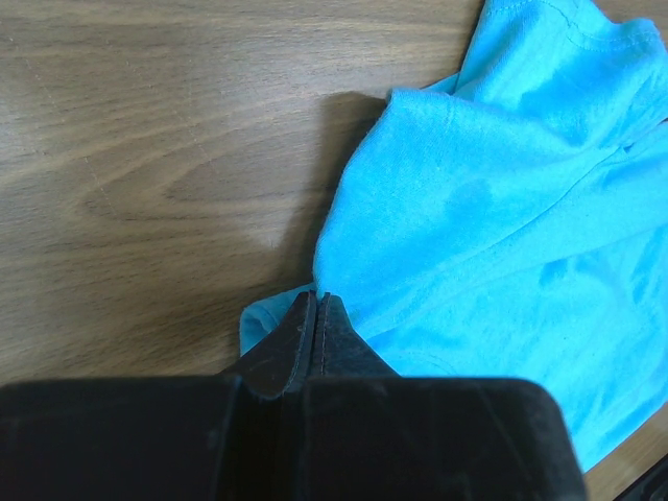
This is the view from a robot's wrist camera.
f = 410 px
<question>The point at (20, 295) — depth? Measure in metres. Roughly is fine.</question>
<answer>0.12 m</answer>
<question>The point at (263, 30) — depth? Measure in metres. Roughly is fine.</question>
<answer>0.13 m</answer>
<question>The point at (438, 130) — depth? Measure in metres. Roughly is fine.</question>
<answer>0.16 m</answer>
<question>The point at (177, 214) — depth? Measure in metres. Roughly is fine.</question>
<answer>0.13 m</answer>
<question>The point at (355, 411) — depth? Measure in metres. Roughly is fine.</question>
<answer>0.03 m</answer>
